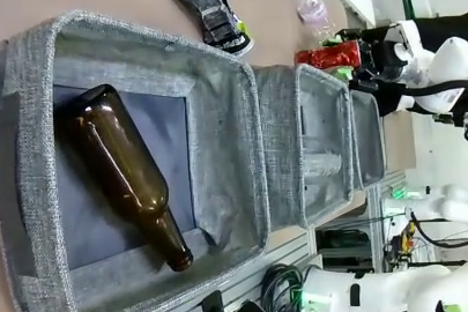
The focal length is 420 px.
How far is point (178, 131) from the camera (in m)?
0.464
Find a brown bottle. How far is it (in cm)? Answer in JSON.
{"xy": [95, 123], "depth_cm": 31.4}
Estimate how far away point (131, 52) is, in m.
0.353
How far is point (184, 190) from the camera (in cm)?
47.3
